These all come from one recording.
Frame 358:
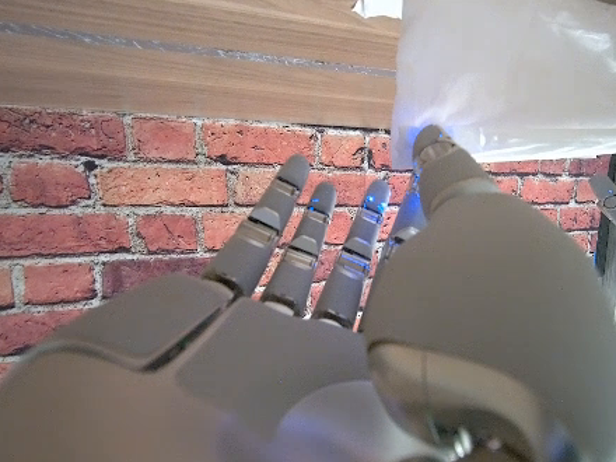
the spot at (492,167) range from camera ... 68.2 centimeters
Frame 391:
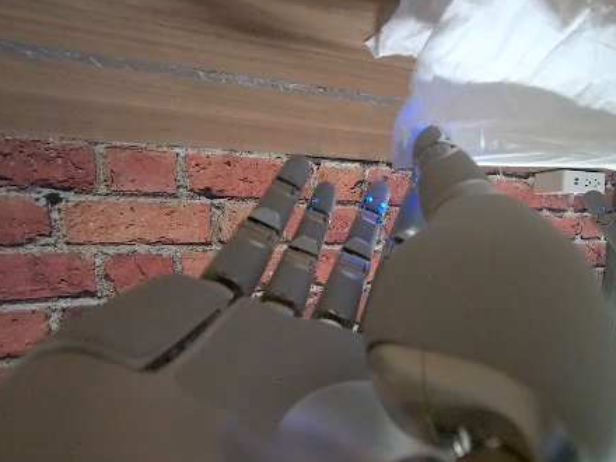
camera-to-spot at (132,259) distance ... 48.7 centimeters
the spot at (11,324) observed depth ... 46.2 centimeters
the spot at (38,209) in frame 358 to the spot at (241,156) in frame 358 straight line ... 29.3 centimeters
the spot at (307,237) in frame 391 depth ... 13.7 centimeters
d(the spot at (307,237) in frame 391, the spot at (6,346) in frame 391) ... 51.9 centimeters
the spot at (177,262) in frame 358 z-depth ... 56.2 centimeters
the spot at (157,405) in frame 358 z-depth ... 5.3 centimeters
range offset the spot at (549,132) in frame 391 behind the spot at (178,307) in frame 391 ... 7.1 centimeters
